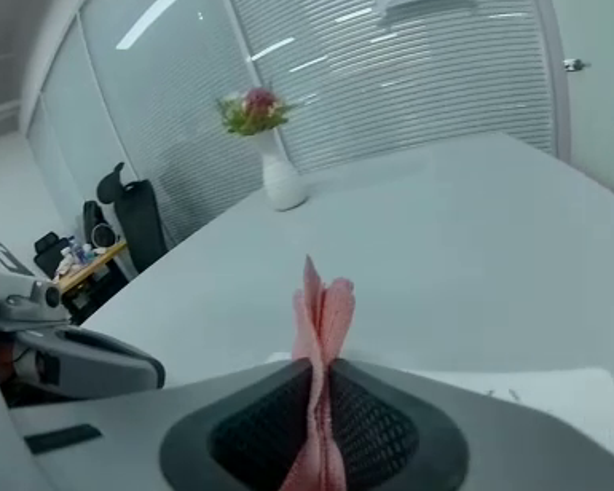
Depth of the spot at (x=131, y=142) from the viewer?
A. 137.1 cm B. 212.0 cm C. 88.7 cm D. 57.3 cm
A.
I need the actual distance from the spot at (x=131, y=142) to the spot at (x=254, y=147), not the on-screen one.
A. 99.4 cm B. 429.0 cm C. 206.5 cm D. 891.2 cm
A.
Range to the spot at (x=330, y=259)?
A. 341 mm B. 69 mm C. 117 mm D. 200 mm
A.
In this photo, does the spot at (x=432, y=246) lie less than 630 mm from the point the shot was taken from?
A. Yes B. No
A.
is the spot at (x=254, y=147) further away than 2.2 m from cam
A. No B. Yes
A.
